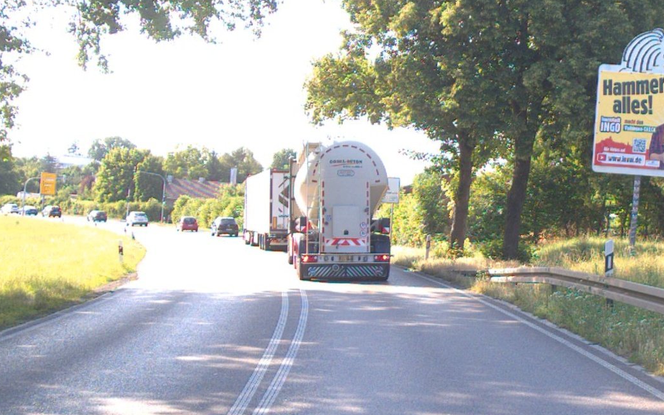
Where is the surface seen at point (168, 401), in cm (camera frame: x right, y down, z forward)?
(-144, 163, 930)

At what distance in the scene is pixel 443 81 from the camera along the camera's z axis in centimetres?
3070

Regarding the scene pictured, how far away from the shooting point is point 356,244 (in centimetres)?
2801

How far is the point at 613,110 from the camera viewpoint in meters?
27.1

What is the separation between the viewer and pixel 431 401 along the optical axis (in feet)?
30.2

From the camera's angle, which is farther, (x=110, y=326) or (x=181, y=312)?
(x=181, y=312)

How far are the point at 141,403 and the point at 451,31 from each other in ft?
69.6

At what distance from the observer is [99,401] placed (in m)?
9.44

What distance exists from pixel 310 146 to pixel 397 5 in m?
5.76

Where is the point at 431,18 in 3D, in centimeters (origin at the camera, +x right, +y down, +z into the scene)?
(288, -520, 2984)

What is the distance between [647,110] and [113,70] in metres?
14.7

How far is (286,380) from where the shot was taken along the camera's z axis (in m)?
10.5

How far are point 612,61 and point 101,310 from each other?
51.9 ft

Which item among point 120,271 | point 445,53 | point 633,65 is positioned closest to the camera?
point 633,65

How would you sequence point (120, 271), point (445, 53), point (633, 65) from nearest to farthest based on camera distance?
point (633, 65), point (445, 53), point (120, 271)

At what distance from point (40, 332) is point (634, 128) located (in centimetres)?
1714

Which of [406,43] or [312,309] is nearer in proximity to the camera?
[312,309]

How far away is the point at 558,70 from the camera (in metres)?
28.0

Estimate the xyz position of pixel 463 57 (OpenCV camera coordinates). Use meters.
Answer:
(3.88, -4.22, 30.30)

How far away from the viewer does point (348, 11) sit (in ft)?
110

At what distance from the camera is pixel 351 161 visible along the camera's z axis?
28396mm

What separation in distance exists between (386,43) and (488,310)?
14.2 meters

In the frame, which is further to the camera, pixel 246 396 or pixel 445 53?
pixel 445 53
